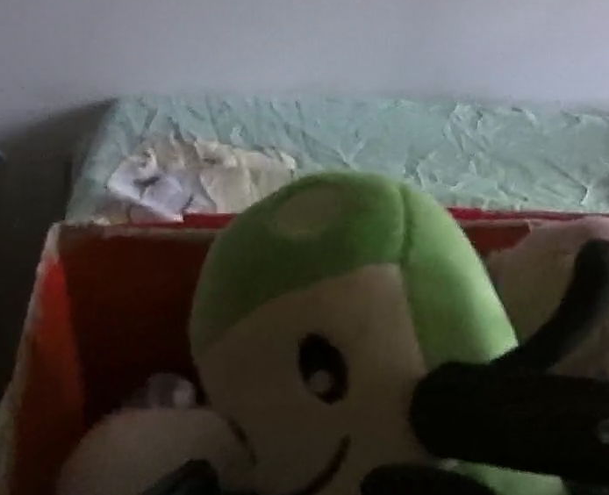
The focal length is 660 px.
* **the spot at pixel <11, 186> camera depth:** 64.4 centimeters
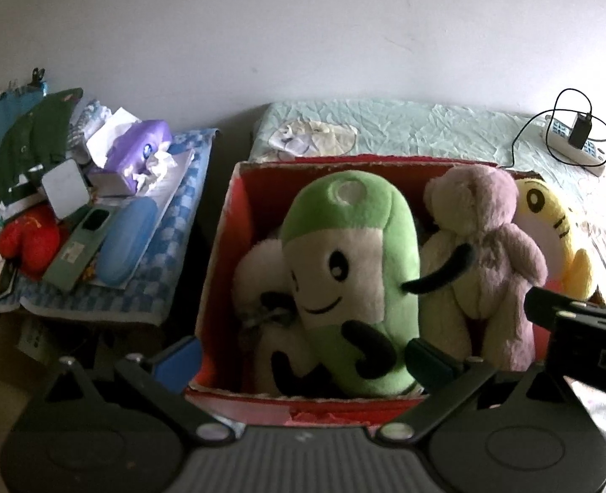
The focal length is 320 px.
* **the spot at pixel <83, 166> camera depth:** 44.5 centimeters
